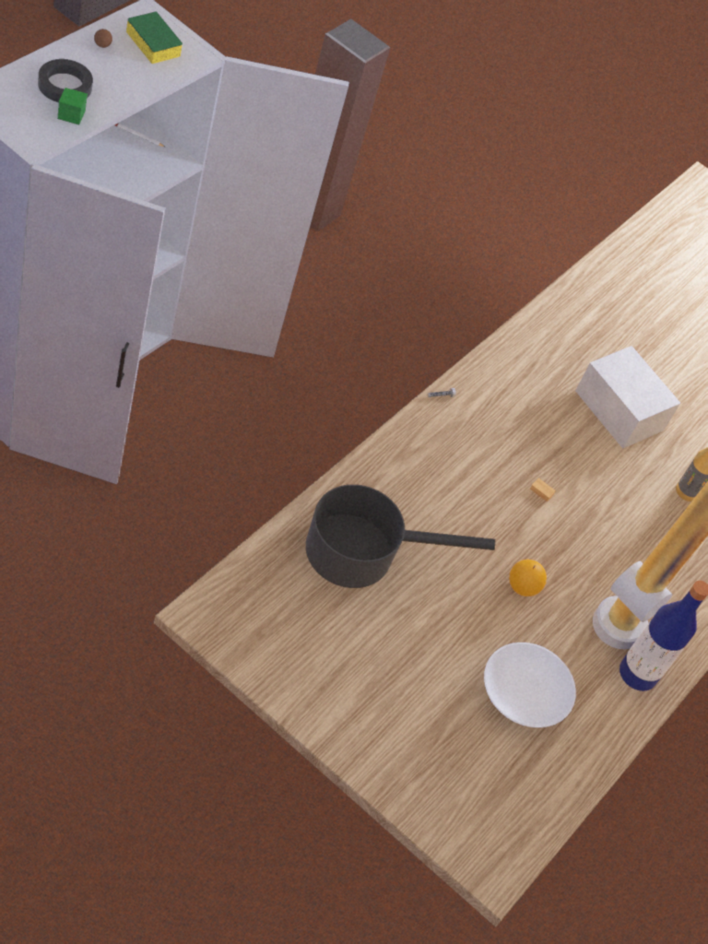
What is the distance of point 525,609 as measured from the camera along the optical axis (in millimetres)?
2957

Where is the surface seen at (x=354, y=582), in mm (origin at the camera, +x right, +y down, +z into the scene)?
(1, 201, 2882)

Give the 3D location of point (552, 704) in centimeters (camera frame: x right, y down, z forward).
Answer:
(35.7, 41.8, 283.5)

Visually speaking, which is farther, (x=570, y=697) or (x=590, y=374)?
(x=590, y=374)

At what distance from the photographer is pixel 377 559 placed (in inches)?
111.58

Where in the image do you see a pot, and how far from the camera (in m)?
[365, 536], 2.971 m

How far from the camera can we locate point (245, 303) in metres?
4.111

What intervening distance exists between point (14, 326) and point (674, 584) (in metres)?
1.577

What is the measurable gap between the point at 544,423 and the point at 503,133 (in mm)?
2054

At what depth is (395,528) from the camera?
2.935 meters

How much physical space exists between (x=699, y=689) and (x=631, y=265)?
109.7 centimetres

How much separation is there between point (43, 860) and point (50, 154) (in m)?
1.466

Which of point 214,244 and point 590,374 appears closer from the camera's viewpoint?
point 590,374

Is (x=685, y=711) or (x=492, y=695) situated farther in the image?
(x=685, y=711)

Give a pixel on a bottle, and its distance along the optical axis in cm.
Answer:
(663, 640), 277.3 cm

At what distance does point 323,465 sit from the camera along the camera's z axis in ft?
13.448

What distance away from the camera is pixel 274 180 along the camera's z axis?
3.765 metres

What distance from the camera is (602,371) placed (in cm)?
323.4

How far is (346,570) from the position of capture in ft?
9.355
